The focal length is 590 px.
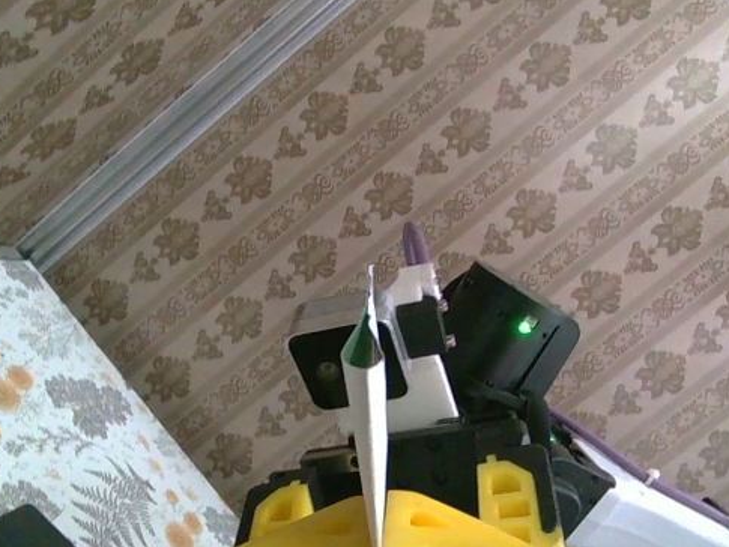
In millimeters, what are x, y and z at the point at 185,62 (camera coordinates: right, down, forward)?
(-221, -260, 737)

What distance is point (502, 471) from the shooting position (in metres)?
0.205

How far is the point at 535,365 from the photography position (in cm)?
31.2

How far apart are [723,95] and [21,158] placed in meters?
0.884

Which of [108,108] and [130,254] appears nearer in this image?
[108,108]

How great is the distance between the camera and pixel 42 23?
530 mm

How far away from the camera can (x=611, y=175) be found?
798 mm

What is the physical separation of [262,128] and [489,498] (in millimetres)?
710

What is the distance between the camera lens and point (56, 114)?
64.8 cm

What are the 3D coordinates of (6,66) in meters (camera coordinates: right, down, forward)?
(-0.326, -0.188, 0.543)

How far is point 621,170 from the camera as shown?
31.39 inches

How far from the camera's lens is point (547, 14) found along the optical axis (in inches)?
31.61

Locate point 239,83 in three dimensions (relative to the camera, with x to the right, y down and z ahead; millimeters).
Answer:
(-170, -258, 814)

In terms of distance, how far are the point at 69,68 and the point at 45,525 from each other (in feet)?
1.436

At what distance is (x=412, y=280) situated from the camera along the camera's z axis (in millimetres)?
230

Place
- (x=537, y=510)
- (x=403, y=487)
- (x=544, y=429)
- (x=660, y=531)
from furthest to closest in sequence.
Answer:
(x=660, y=531)
(x=544, y=429)
(x=403, y=487)
(x=537, y=510)

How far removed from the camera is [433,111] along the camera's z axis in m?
0.812

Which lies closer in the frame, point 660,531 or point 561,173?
point 660,531

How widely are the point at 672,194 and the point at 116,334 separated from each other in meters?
0.799

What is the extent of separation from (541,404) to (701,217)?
1.988 ft

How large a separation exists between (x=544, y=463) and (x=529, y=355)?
107mm

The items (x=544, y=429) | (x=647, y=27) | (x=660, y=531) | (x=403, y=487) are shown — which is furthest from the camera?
(x=647, y=27)

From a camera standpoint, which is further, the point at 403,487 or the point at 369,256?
the point at 369,256
